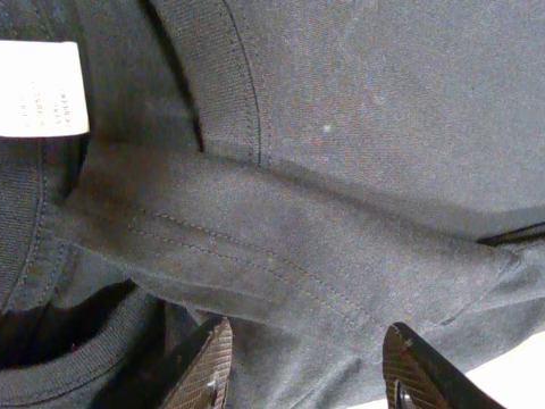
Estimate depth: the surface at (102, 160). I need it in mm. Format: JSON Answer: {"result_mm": 126}
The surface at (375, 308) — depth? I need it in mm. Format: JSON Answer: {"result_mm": 164}
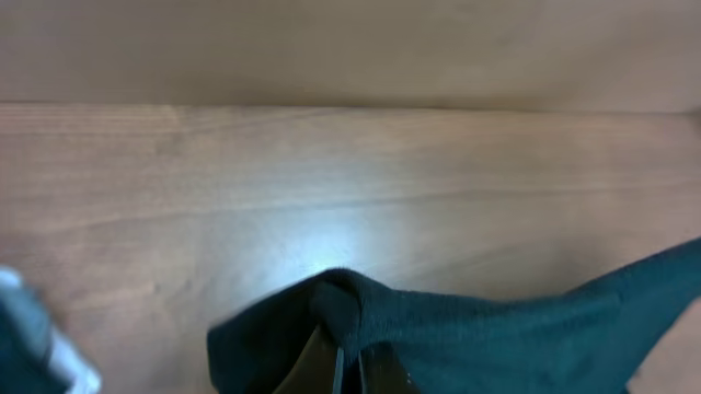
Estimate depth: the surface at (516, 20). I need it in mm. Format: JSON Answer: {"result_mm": 443}
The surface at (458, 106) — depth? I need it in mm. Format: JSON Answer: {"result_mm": 640}
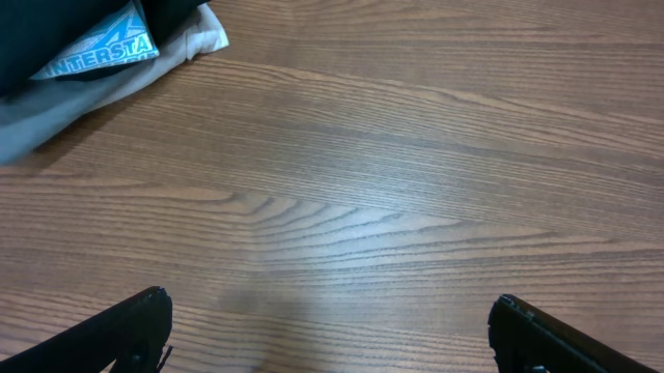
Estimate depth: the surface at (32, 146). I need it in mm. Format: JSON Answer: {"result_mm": 310}
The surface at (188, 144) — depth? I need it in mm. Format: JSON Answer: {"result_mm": 369}
